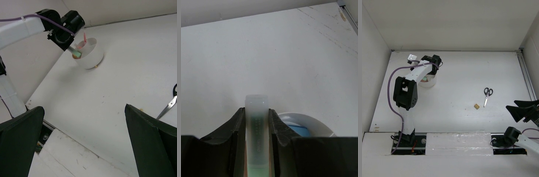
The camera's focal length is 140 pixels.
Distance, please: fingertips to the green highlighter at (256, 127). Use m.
0.028 meters

